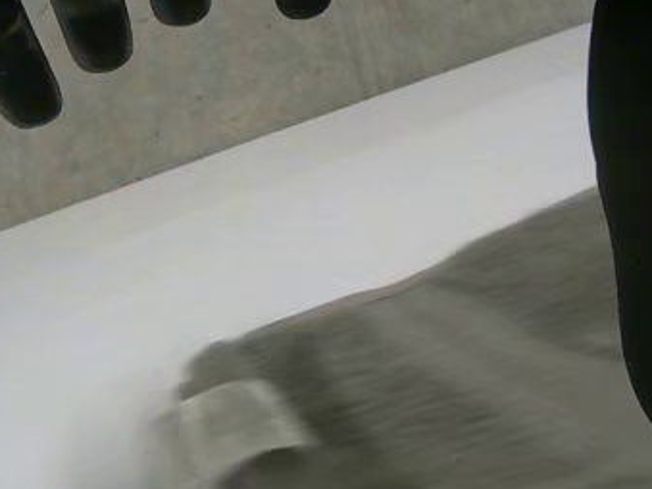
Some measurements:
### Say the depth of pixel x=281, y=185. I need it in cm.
55.7 centimetres, roughly.

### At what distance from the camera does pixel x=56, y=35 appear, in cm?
Looks like 61.3 centimetres.

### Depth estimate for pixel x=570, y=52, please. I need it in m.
Around 0.676 metres.

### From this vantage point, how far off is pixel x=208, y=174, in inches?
Depth: 24.8 inches.

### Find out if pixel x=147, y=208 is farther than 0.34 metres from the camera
Yep.

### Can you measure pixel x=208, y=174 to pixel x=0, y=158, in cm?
Straight line: 17.1 centimetres.

